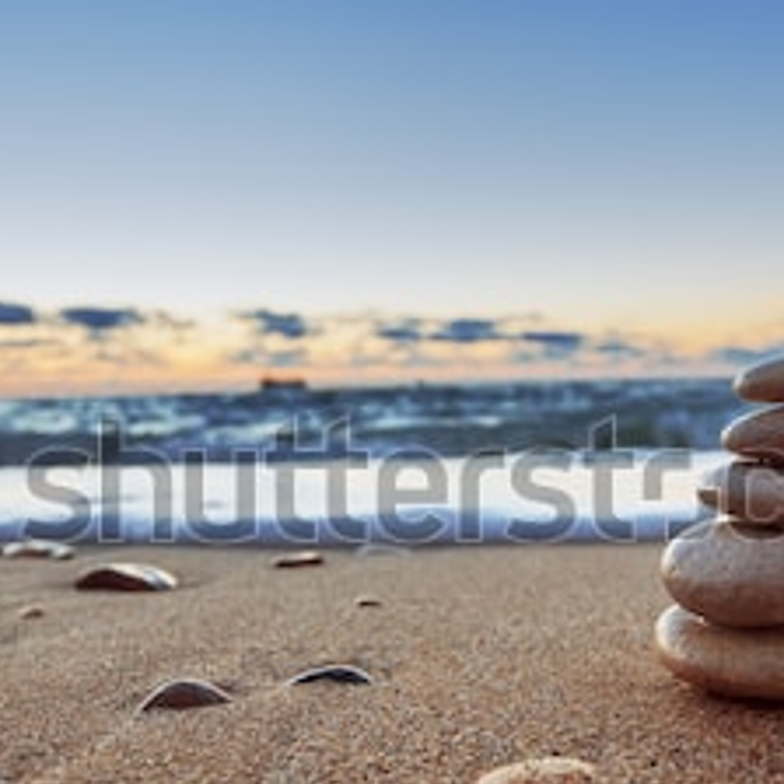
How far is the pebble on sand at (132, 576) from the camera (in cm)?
63.0
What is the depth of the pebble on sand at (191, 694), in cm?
33.4
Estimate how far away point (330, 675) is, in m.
0.37
